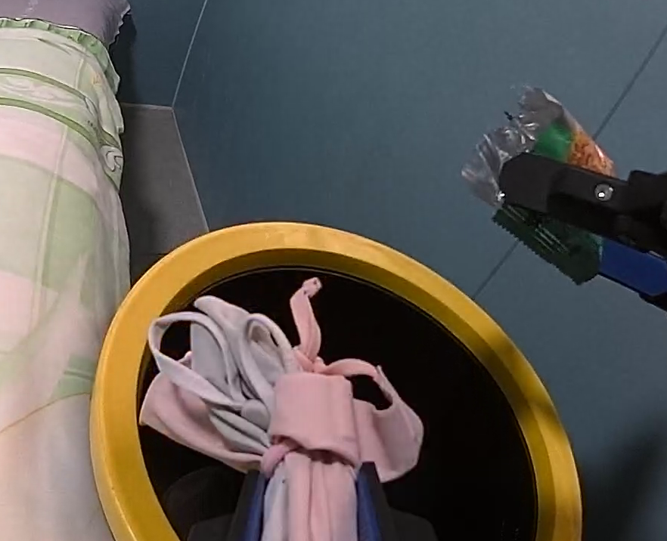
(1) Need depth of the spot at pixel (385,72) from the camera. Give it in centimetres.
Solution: 57.9 centimetres
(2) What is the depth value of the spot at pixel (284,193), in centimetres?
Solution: 80.0 centimetres
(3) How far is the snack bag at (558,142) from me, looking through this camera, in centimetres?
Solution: 13.9 centimetres
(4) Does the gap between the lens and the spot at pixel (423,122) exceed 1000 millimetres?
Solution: No
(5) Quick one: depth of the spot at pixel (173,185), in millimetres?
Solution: 1245 millimetres
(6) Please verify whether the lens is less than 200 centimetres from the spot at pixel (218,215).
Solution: Yes
